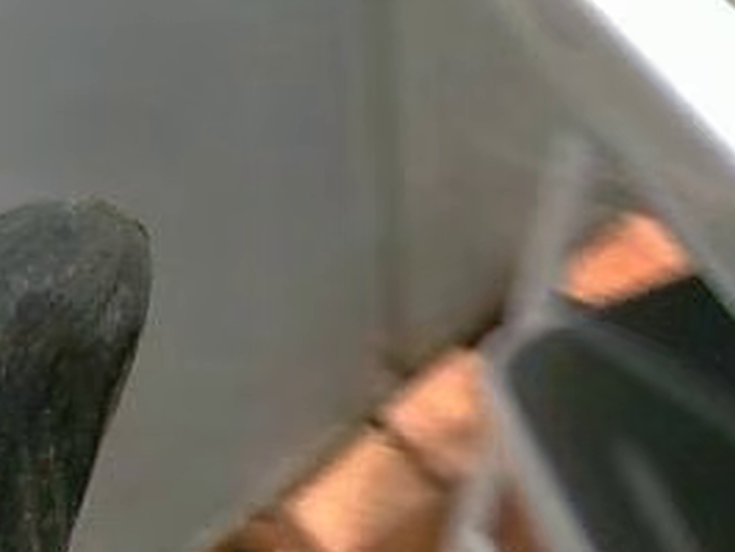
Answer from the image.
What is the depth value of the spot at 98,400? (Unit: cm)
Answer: 9.0
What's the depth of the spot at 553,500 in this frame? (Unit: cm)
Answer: 54.1
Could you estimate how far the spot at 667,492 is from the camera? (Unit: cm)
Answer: 52.6
